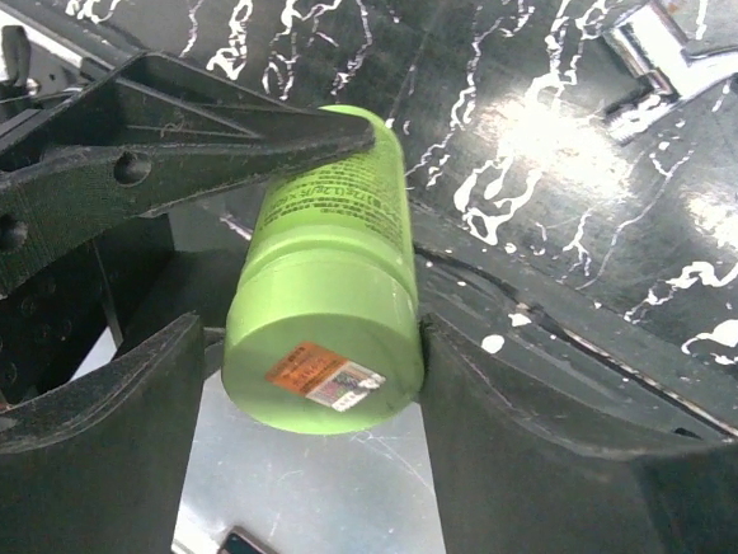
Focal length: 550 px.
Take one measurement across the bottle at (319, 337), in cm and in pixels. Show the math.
Actual size ≈ 7.4 cm
Endpoints: (305, 173), (328, 434)
Apparent size = sqrt((328 - 305)^2 + (434 - 173)^2) = 262 px
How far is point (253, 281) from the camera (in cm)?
13.7
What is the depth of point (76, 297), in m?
0.162
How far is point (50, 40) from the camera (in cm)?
46.9
